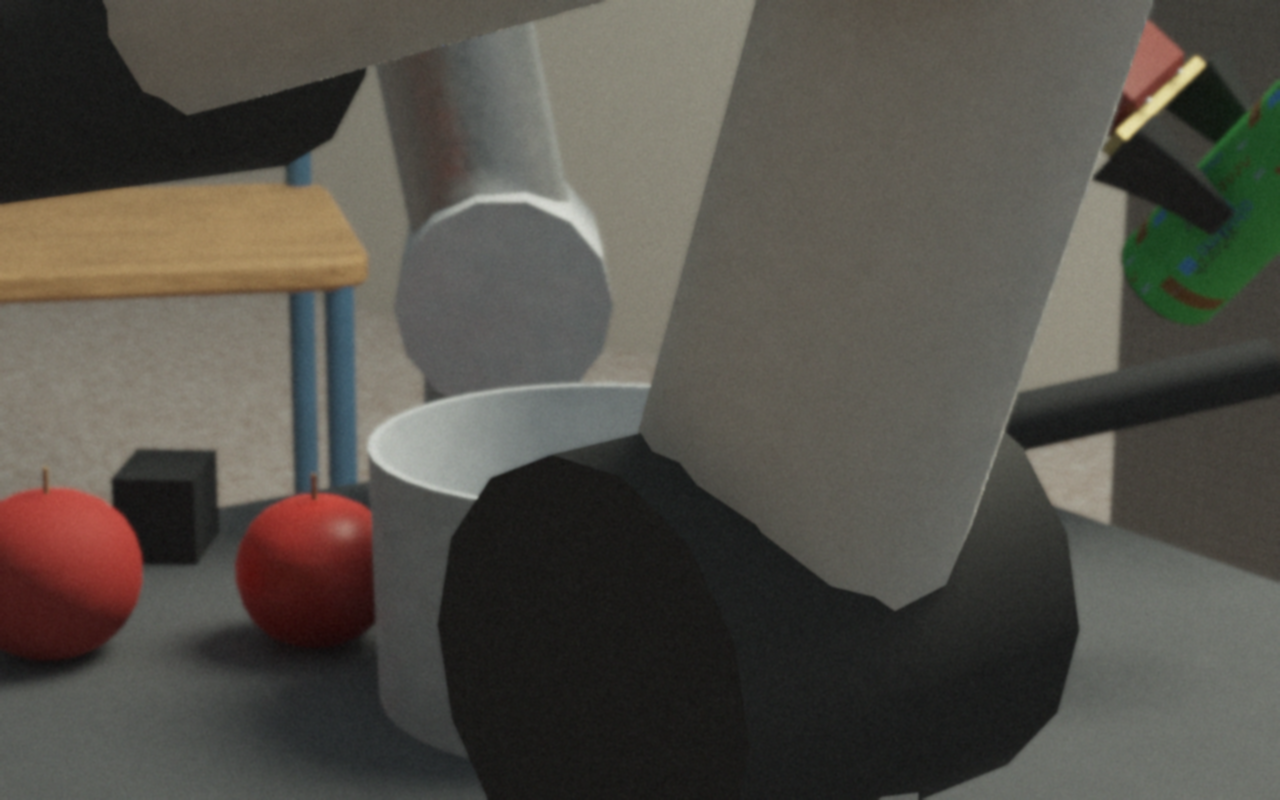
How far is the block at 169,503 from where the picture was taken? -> roughly 113.2 cm
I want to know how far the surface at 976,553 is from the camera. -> roughly 59.6 cm
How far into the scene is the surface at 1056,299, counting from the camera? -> roughly 369.5 cm
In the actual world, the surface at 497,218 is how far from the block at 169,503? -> roughly 18.2 cm
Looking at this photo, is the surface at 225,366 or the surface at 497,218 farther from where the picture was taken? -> the surface at 225,366
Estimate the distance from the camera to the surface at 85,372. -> roughly 395.2 cm
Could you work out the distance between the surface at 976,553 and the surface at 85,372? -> roughly 347.1 cm
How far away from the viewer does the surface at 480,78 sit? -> roughly 113.8 cm
